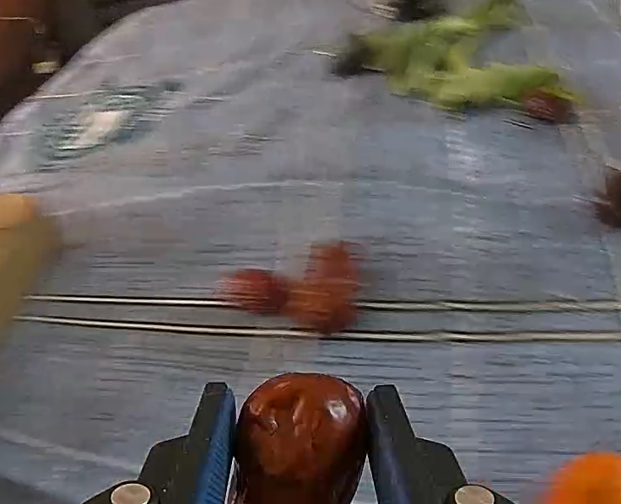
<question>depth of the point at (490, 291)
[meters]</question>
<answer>0.215 m</answer>
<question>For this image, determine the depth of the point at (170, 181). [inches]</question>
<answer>13.1 in</answer>
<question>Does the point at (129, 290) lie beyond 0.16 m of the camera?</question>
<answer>yes</answer>
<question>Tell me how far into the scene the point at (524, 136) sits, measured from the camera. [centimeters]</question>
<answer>28.3 cm</answer>
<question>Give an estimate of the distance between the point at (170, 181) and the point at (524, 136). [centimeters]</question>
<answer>22.5 cm</answer>
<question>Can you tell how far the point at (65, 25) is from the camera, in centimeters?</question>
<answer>151.4 cm</answer>
